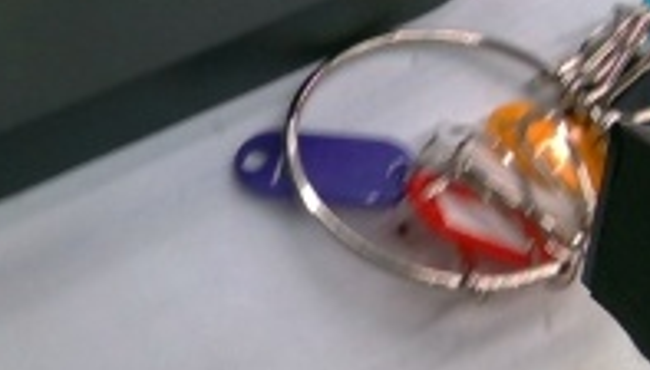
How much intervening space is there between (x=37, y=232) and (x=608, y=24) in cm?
17.1

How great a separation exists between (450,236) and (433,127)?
0.048 m

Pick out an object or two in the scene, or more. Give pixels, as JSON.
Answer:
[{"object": "key ring", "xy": [417, 160]}]

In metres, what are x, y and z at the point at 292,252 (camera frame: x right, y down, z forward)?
(-0.009, 0.017, 0.190)

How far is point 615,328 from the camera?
19.4cm

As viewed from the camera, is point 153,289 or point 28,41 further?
point 28,41

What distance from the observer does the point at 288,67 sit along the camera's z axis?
0.696 ft

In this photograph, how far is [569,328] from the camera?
192mm

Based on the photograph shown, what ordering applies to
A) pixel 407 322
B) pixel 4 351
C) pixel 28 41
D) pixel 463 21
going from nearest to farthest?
pixel 4 351, pixel 407 322, pixel 28 41, pixel 463 21

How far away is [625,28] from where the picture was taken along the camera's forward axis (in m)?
0.218

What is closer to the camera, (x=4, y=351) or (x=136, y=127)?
(x=4, y=351)

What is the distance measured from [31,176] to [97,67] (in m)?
0.043

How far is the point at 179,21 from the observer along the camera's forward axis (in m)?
0.220

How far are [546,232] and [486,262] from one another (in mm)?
16

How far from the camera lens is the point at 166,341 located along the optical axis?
0.173 meters

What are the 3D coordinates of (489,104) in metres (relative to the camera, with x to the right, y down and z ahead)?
(0.047, -0.024, 0.223)

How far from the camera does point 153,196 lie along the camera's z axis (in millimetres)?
191

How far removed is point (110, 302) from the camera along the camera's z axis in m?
0.175
